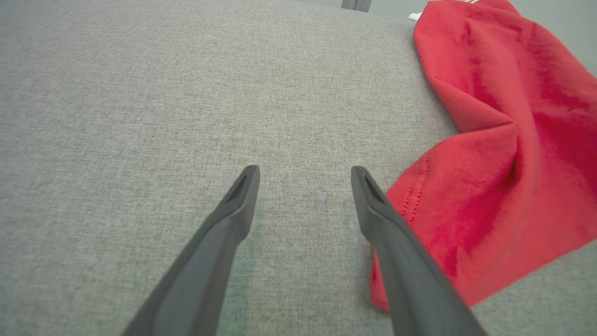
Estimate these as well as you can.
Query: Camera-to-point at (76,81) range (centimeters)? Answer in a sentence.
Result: I'd estimate 15.1 cm.
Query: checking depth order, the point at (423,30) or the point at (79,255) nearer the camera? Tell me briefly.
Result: Closer: the point at (79,255)
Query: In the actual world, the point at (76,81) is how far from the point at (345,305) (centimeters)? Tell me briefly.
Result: Estimated: 22.0 cm.
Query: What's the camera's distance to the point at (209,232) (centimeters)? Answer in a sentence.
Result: It's roughly 7.1 cm from the lens.
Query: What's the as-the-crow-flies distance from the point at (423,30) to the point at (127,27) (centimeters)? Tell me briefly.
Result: ~30.0 cm
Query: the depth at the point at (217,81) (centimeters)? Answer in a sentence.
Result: It's 16.7 cm away.
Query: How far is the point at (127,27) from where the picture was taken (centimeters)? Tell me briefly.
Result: Somewhere near 20.2 cm.
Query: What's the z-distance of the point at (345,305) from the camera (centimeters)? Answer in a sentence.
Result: The point at (345,305) sits about 10.0 cm away.
